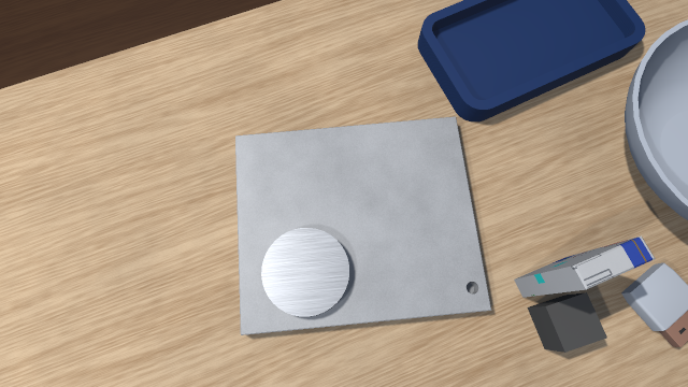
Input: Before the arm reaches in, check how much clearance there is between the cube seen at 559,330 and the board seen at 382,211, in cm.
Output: 2.5 cm
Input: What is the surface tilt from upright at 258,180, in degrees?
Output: 90 degrees
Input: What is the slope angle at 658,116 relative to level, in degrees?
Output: 6 degrees
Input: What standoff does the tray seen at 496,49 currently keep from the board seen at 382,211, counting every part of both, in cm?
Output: 0.8 cm
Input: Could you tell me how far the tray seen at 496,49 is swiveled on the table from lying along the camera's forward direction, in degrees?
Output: 65 degrees
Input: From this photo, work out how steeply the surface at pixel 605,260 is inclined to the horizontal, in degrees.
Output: 1 degree
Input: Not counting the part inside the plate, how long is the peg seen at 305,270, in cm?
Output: 0.7 cm
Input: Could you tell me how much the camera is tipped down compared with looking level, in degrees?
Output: 74 degrees
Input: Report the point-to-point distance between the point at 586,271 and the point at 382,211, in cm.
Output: 11.0 cm
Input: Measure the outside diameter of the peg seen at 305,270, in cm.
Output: 4.9 cm
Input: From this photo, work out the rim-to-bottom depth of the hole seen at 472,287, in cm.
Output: 0.9 cm
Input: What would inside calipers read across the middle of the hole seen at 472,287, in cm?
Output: 0.7 cm
